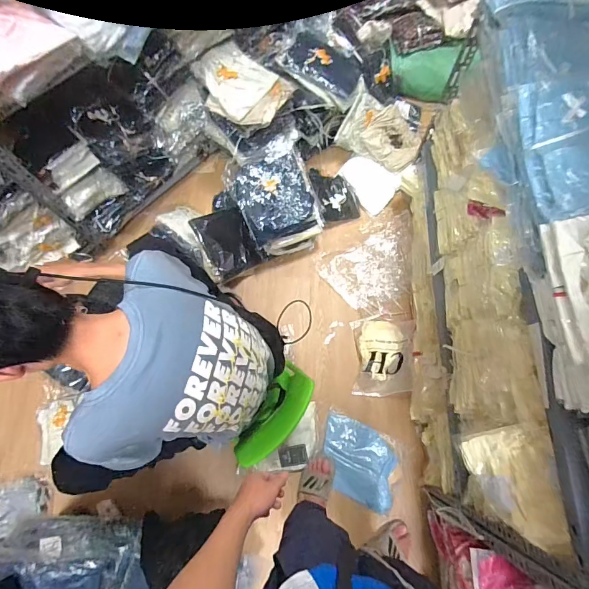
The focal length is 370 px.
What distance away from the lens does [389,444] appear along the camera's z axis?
1.374 meters

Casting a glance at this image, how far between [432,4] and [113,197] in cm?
190.3

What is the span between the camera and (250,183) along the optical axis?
1.432m

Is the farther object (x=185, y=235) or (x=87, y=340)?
(x=185, y=235)

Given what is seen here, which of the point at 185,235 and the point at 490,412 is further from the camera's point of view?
the point at 185,235

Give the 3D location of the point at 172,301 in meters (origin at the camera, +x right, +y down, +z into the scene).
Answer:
(-0.233, 0.014, 0.698)

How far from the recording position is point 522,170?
65.9cm

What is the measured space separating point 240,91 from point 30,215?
0.901 m

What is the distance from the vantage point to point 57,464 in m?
0.937

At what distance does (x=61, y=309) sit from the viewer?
2.015 ft

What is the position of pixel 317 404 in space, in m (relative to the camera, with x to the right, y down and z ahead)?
(0.093, 0.437, 1.458)

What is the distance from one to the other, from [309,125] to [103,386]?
143.9 cm

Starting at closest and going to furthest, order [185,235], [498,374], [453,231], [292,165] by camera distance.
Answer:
1. [498,374]
2. [453,231]
3. [292,165]
4. [185,235]

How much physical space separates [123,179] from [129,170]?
0.046 m

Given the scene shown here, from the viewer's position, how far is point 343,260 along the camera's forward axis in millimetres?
1616

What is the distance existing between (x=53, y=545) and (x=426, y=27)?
8.693ft

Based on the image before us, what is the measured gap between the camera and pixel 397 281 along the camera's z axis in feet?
5.151

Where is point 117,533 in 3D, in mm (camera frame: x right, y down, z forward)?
(-518, 701, 1076)

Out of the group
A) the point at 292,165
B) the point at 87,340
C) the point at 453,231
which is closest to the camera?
the point at 87,340

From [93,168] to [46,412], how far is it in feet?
3.173

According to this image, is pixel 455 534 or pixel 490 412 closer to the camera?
pixel 490 412

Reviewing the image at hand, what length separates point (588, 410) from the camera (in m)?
0.575

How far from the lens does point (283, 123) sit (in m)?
1.460
